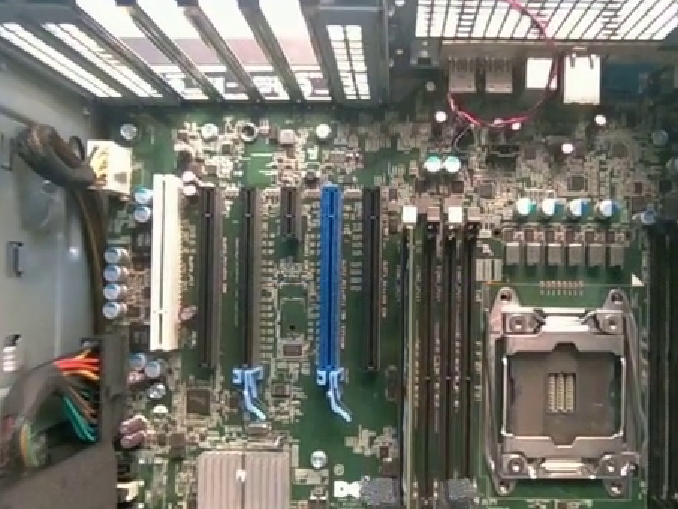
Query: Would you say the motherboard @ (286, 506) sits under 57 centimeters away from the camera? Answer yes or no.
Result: Yes
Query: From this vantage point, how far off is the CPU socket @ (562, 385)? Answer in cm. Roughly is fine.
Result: Around 28 centimeters.
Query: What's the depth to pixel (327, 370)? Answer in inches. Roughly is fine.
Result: I'd estimate 11 inches.
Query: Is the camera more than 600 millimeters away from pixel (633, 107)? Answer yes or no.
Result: No
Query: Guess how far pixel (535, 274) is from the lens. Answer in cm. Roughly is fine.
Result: Looks like 29 centimeters.
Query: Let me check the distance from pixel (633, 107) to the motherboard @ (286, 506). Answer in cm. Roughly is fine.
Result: It's about 27 centimeters.
